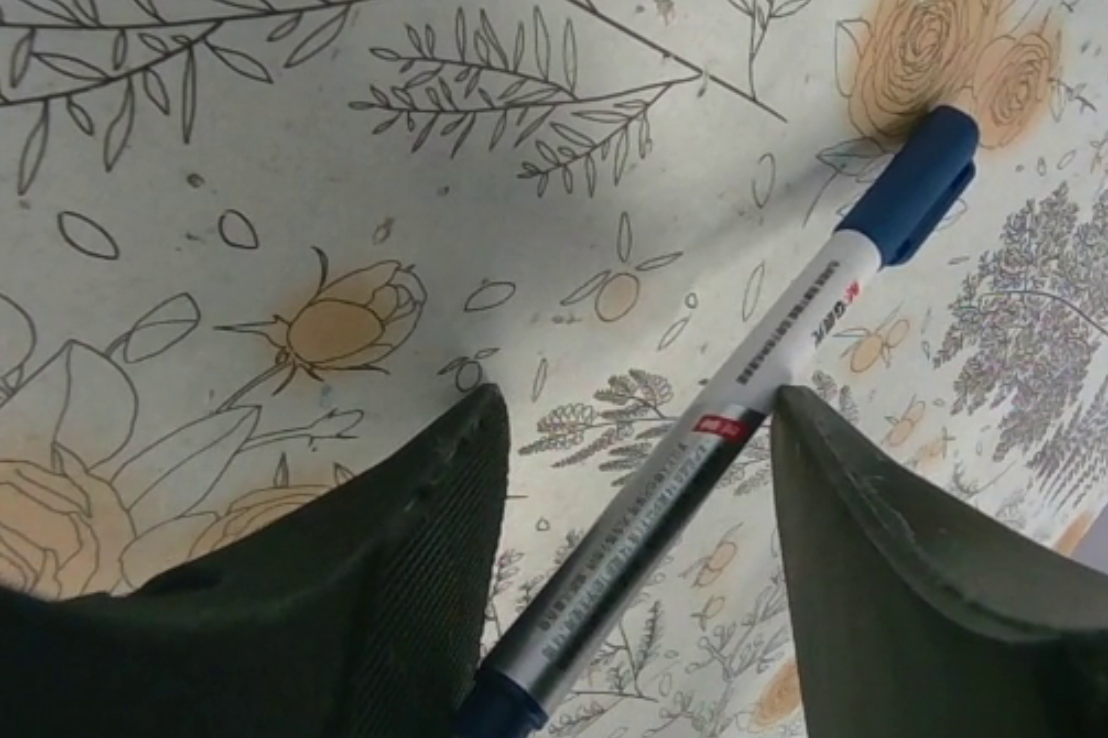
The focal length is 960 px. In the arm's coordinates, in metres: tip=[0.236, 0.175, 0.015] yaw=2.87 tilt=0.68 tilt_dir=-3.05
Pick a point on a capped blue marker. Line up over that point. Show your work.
Capped blue marker: at (761, 386)
Spot straight below the gripper: (638, 403)
Offset right in the picture: about 0.013 m
Offset up in the picture: about 0.005 m
Picture right, in the arm's axes = (cos(yaw), sin(yaw)) = (cos(2.87), sin(2.87)) = (-0.963, 0.268)
Picture up, in the arm's axes = (-sin(yaw), cos(yaw)) = (-0.268, -0.963)
Move = offset right * picture right + offset up * picture up = 0.013 * (-0.963, 0.268) + 0.005 * (-0.268, -0.963) = (-0.014, -0.001) m
New position = tip + move = (0.236, 0.175) + (-0.014, -0.001) = (0.222, 0.174) m
Length of the move = sqrt((-0.014)^2 + (-0.001)^2) = 0.014 m
Already lined up (within 0.02 m)? 0.014 < 0.02, so yes
